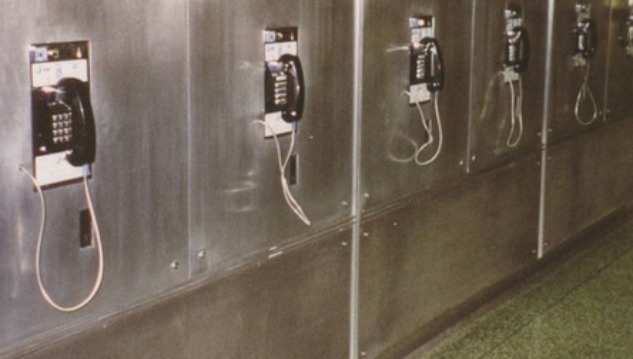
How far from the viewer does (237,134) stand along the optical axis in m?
2.78

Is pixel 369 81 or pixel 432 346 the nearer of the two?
pixel 369 81

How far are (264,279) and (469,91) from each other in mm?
1482

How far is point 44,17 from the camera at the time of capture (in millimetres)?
2135

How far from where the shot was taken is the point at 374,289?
356 centimetres

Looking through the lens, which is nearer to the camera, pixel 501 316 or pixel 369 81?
pixel 369 81

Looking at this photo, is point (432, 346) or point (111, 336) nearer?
point (111, 336)

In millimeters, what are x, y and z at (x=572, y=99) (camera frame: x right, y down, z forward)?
(1392, -437, 4999)

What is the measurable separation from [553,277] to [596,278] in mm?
224

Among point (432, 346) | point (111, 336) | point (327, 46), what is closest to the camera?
point (111, 336)

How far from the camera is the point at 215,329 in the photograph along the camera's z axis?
9.30 feet

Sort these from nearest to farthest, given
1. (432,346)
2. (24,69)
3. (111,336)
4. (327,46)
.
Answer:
(24,69) < (111,336) < (327,46) < (432,346)

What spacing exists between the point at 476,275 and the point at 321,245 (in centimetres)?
133

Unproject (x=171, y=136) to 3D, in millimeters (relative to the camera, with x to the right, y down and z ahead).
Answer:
(-389, -118, 2543)

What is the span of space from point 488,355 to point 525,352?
0.17 m

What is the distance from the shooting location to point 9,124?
210 cm

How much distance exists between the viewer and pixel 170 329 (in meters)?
2.67

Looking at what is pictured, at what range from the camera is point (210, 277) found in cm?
276

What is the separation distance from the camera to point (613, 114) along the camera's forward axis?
5.57 metres

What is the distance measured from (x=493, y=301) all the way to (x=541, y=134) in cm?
88

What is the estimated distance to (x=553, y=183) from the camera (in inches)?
195

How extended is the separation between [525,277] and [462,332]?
868mm

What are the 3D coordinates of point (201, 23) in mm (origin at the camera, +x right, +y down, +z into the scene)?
(-315, -429, 2572)
